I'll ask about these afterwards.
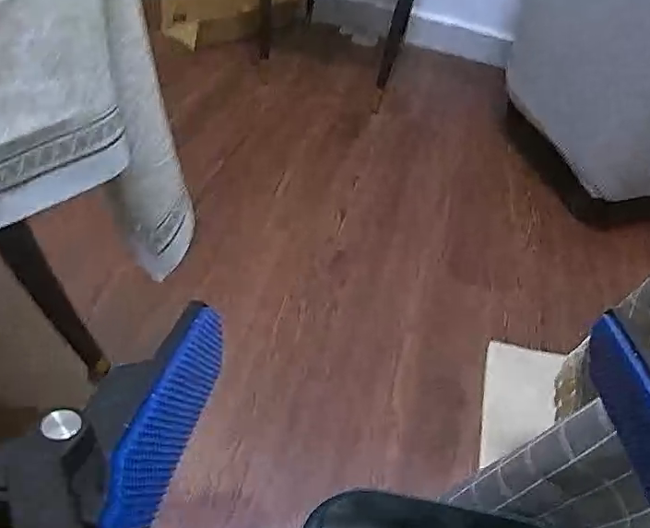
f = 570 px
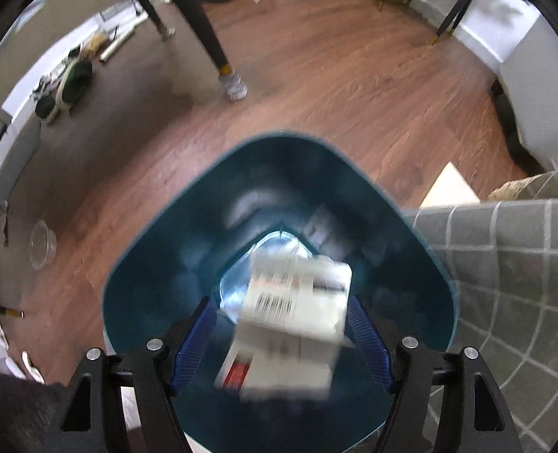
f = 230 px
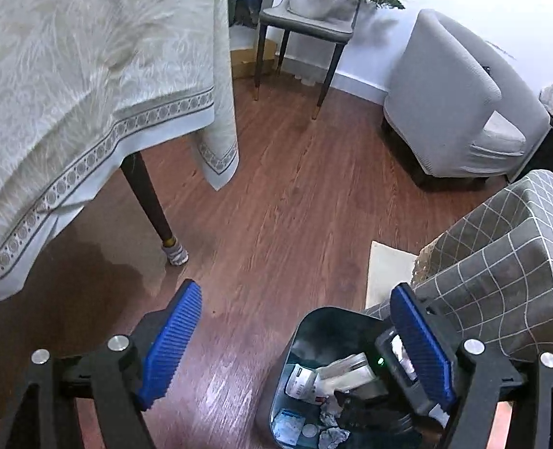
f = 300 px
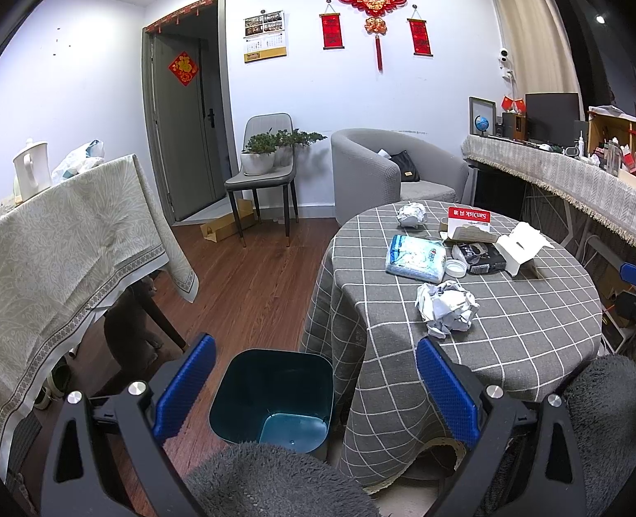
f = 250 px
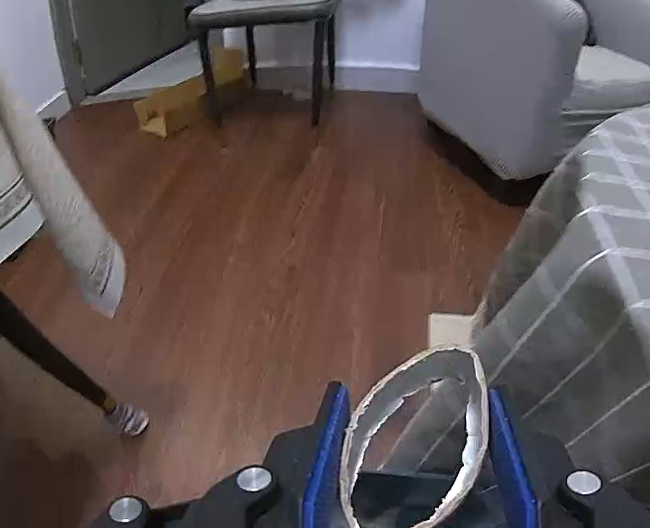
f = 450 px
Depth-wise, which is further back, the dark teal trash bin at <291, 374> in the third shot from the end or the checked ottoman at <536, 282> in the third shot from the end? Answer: dark teal trash bin
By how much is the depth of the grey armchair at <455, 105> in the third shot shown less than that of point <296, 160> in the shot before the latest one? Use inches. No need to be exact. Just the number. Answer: 37
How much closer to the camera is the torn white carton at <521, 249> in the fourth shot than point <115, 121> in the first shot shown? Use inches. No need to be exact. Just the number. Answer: 4
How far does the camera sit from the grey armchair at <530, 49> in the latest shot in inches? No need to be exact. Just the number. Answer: 30
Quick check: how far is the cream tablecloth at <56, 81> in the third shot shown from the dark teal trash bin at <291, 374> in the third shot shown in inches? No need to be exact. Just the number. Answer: 25
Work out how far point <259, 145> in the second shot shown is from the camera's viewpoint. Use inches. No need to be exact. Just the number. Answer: 6
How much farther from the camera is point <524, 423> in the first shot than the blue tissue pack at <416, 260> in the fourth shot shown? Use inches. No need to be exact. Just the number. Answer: 19
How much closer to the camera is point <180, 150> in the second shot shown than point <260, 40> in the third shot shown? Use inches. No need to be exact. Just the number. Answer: 26
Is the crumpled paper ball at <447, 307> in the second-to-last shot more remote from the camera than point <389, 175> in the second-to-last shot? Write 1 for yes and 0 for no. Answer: 0
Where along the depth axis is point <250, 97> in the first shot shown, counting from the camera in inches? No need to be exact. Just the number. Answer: 53
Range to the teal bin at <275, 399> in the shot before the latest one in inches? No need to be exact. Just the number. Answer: 24
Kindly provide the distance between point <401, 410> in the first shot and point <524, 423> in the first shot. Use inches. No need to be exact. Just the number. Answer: 7
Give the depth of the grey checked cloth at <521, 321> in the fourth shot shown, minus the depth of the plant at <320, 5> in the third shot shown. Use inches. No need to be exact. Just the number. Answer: -32
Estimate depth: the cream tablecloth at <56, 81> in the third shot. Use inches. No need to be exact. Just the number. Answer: 6
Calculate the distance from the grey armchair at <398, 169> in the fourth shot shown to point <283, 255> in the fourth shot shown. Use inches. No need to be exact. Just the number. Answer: 32
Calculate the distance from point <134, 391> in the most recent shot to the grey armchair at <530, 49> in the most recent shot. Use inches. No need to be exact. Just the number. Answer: 39
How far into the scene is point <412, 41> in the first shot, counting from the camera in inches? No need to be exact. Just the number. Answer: 66
